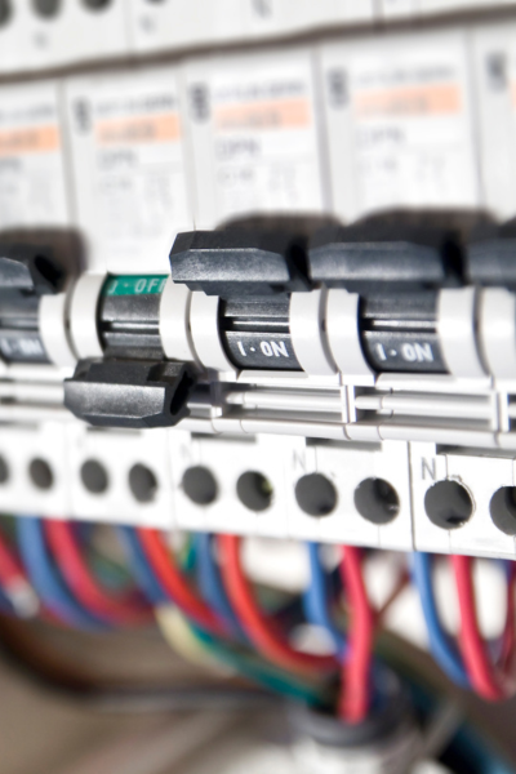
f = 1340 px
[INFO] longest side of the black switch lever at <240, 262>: 17 millimetres
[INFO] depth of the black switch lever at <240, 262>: 166 millimetres
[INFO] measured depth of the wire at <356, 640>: 198 millimetres
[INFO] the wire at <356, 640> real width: 3 millimetres
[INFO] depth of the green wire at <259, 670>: 235 millimetres
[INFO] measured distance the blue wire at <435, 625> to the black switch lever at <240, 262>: 62 millimetres
